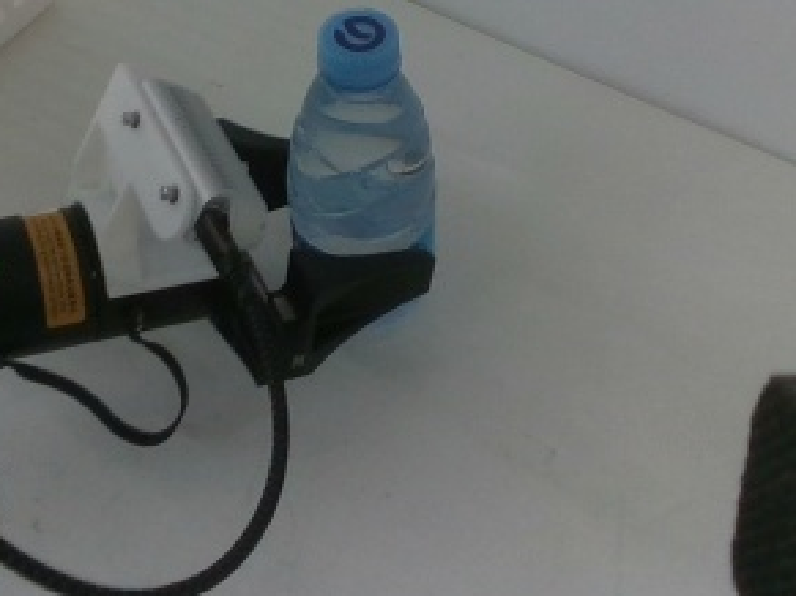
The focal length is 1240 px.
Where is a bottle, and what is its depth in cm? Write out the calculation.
Location: (362, 135)
Opposite edges: (294, 132), (428, 132)
Apparent size = 428 - 294 = 134 px
True size: about 5.4 cm
Depth = focal length * true size / apparent size = 1240 * 5.4 / 134 = 50.0 cm
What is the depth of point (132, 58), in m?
0.71
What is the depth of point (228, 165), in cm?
44.9
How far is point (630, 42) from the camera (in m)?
0.67
